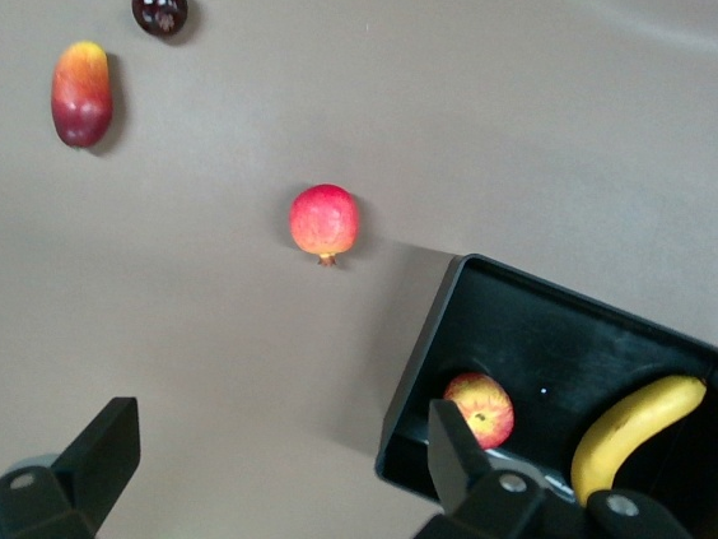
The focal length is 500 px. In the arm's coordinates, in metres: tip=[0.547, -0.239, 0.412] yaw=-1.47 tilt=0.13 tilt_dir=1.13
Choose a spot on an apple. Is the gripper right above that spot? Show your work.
Apple: at (480, 407)
Going straight down, the gripper lands at: (346, 283)
Error right in the picture ≈ 0.137 m
Error up in the picture ≈ -0.119 m
Picture right, in the arm's axes = (cos(yaw), sin(yaw)) = (cos(-1.47), sin(-1.47)) = (0.101, -0.995)
Picture up, in the arm's axes = (-sin(yaw), cos(yaw)) = (0.995, 0.101)
Move = error right × picture right + error up × picture up = 0.137 × (0.101, -0.995) + (-0.119) × (0.995, 0.101) = (-0.105, -0.148) m
Goal = tip + move = (0.547, -0.239) + (-0.105, -0.148) = (0.442, -0.387) m
Distance to move = √((-0.105)² + (-0.148)²) = 0.181 m
Lined up (within 0.02 m)? 0.181 ≥ 0.02, so no
